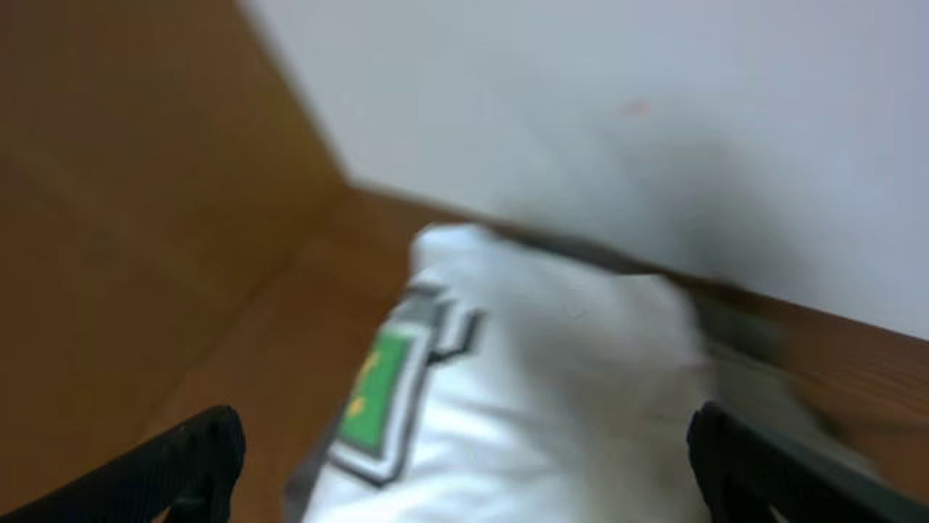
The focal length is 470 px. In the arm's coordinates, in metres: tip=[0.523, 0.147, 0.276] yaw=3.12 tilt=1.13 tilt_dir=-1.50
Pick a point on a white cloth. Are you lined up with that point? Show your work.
White cloth: at (553, 411)
Going straight down, the gripper lands: below the image
Error right in the image ~ 0.018 m
Error up in the image ~ 0.057 m
Image right, in the arm's axes = (cos(yaw), sin(yaw)) = (cos(3.12), sin(3.12)) = (-1.000, 0.022)
Image up, in the arm's axes = (-sin(yaw), cos(yaw)) = (-0.022, -1.000)
Move = error right * image right + error up * image up = 0.018 * (-1.000, 0.022) + 0.057 * (-0.022, -1.000) = (-0.019, -0.057) m
Goal = tip + move = (0.523, 0.147) + (-0.019, -0.057) = (0.504, 0.090) m
Distance to move = sqrt((-0.019)**2 + (-0.057)**2) = 0.060 m
Lined up (within 0.02 m)? 0.060 >= 0.02, so no
